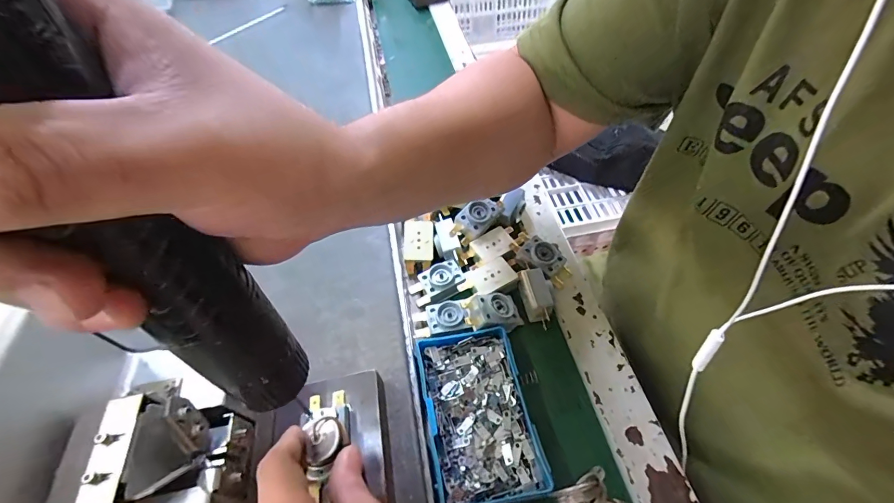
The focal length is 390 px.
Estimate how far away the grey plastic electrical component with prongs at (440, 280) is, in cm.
35.1
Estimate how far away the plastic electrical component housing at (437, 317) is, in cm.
33.0
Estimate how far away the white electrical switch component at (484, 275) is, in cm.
34.0
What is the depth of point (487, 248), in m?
0.36
